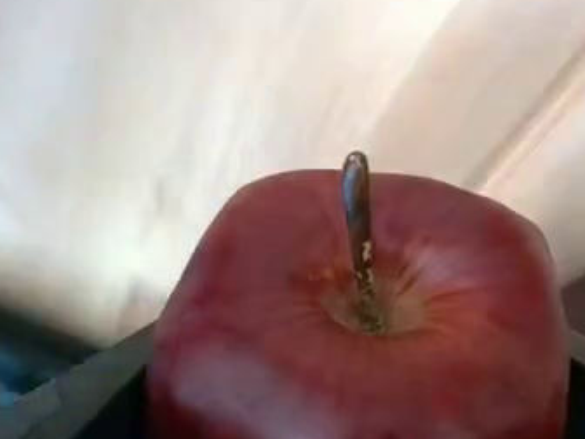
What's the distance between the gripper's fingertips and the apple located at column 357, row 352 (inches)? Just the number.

1.3

